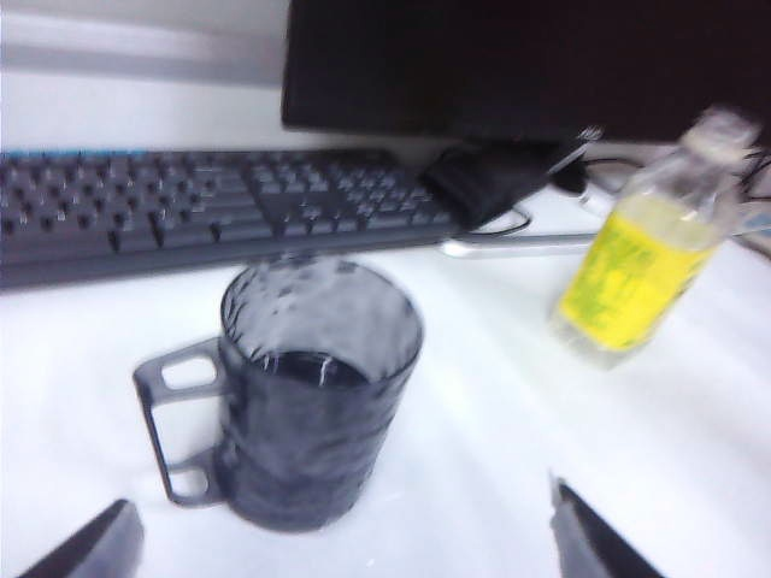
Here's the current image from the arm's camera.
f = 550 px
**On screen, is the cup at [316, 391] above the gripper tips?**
Yes

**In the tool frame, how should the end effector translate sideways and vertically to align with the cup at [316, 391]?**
0.7 in to the left, 1.4 in down

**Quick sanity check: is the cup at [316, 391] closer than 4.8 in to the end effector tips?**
Yes

